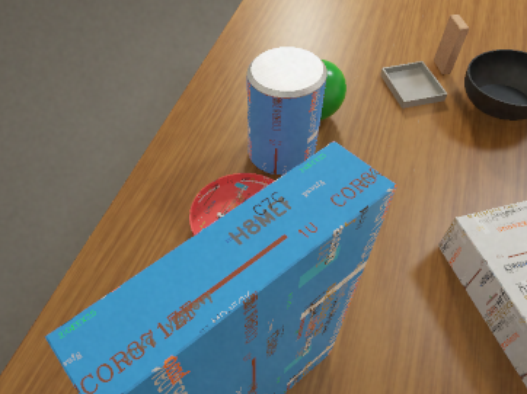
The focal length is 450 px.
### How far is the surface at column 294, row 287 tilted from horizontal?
around 90 deg

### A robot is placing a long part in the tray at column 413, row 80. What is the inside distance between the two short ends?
around 6 centimetres

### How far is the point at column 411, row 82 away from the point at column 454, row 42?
around 6 centimetres

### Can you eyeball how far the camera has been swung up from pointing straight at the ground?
around 39 deg

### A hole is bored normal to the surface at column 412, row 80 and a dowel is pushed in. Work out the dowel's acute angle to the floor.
around 90 deg

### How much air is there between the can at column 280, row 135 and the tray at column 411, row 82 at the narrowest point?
around 12 centimetres

